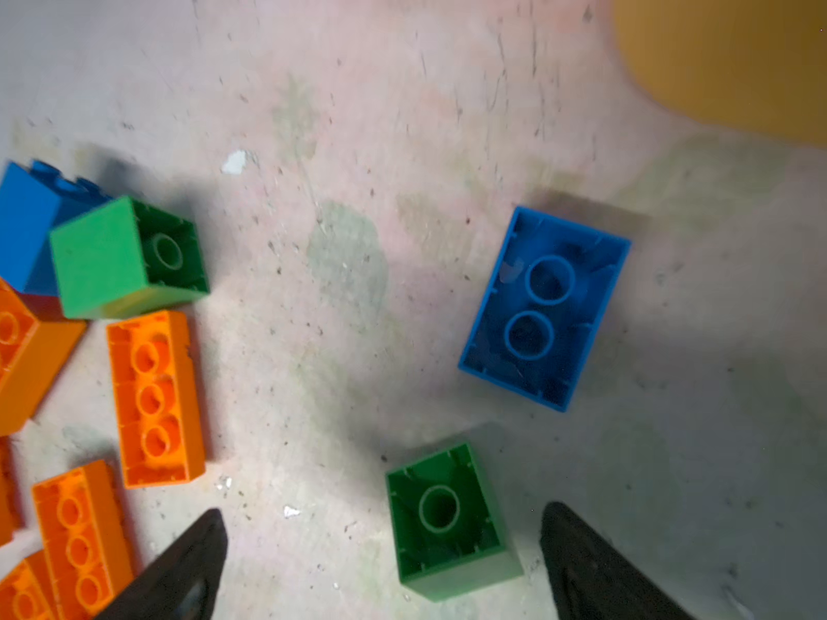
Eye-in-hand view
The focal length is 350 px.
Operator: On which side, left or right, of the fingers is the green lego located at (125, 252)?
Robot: left
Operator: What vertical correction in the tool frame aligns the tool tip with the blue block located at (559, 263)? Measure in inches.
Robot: 2.2 inches up
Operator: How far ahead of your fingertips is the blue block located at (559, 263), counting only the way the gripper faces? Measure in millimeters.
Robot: 35 millimeters
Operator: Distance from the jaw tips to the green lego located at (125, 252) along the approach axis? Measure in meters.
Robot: 0.061 meters
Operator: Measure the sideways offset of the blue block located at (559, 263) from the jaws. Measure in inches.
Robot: 2.1 inches right
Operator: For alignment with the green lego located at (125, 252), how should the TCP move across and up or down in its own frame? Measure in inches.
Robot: 3.5 inches left, then 2.1 inches up
